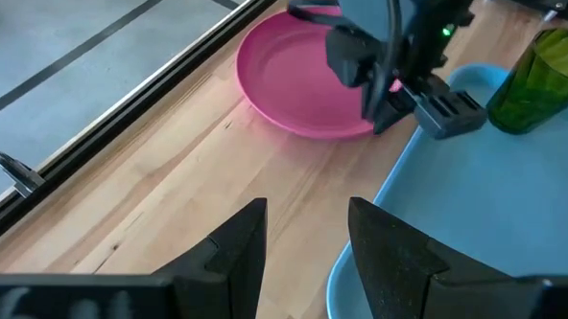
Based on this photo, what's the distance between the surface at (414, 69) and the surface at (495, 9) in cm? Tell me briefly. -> Around 46.0cm, point to point.
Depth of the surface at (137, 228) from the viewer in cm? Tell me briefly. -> Approximately 35.1cm.
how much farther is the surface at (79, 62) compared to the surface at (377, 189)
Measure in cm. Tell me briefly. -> Just about 124.6cm.
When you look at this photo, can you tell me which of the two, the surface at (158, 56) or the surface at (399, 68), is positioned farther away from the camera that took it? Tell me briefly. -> The surface at (158, 56) is farther.
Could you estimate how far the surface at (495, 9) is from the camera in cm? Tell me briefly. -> It's 56.7cm away.
